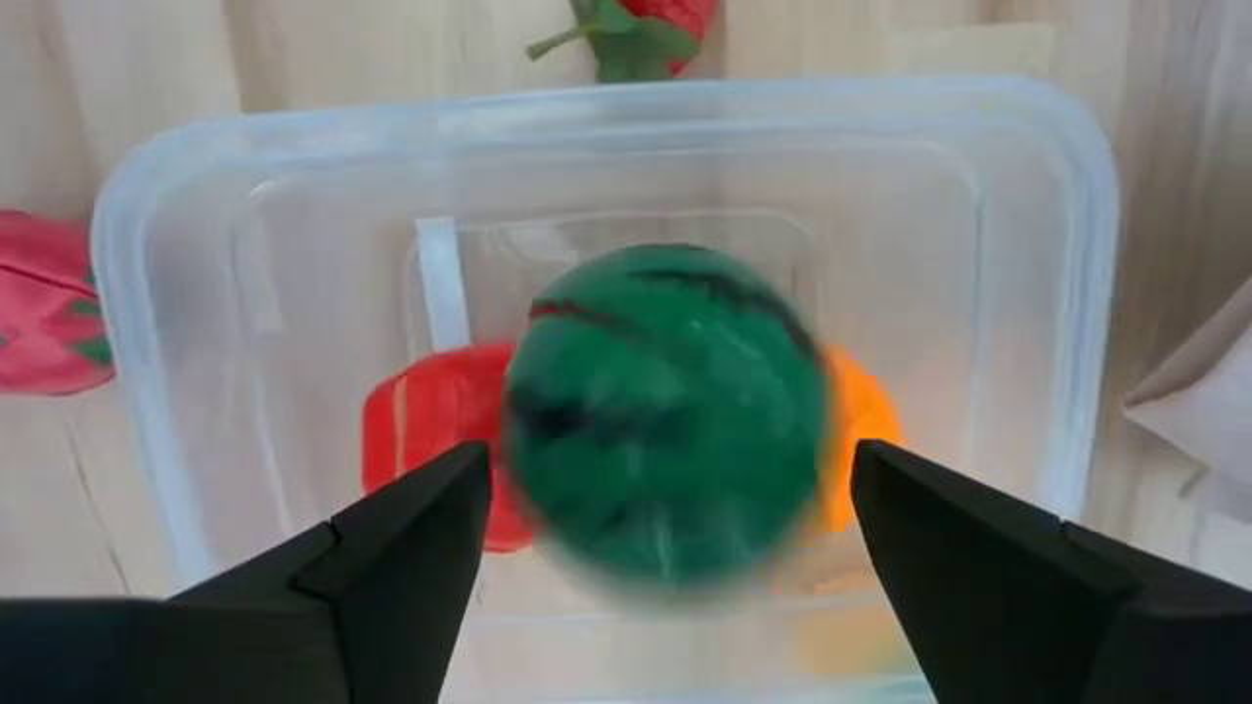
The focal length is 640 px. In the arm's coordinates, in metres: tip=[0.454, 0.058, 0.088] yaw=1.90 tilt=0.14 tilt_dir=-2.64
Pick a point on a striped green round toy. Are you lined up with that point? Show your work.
Striped green round toy: at (668, 392)
Going straight down, the gripper lands at: (681, 465)
Error right in the picture ~ -0.002 m
Error up in the picture ~ 0.012 m
Picture right, in the arm's axes = (cos(yaw), sin(yaw)) = (cos(1.90), sin(1.90)) = (-0.323, 0.946)
Picture up, in the arm's axes = (-sin(yaw), cos(yaw)) = (-0.946, -0.323)
Move = error right * picture right + error up * picture up = -0.002 * (-0.323, 0.946) + 0.012 * (-0.946, -0.323) = (-0.011, -0.006) m
Target = tip + move = (0.454, 0.058) + (-0.011, -0.006) = (0.443, 0.052) m
Length of the move = sqrt((-0.011)**2 + (-0.006)**2) = 0.013 m
Lined up (within 0.02 m)? 0.013 < 0.02, so yes
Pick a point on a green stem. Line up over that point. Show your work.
Green stem: at (540, 47)
Going straight down, the gripper lands at: (681, 465)
Error right in the picture ~ -0.035 m
Error up in the picture ~ 0.086 m
Picture right, in the arm's axes = (cos(yaw), sin(yaw)) = (cos(1.90), sin(1.90)) = (-0.323, 0.946)
Picture up, in the arm's axes = (-sin(yaw), cos(yaw)) = (-0.946, -0.323)
Move = error right * picture right + error up * picture up = -0.035 * (-0.323, 0.946) + 0.086 * (-0.946, -0.323) = (-0.070, -0.061) m
Target = tip + move = (0.454, 0.058) + (-0.070, -0.061) = (0.384, -0.003) m
Length of the move = sqrt((-0.070)**2 + (-0.061)**2) = 0.093 m
Lined up to begin with (within 0.02 m)? 0.093 >= 0.02, so no
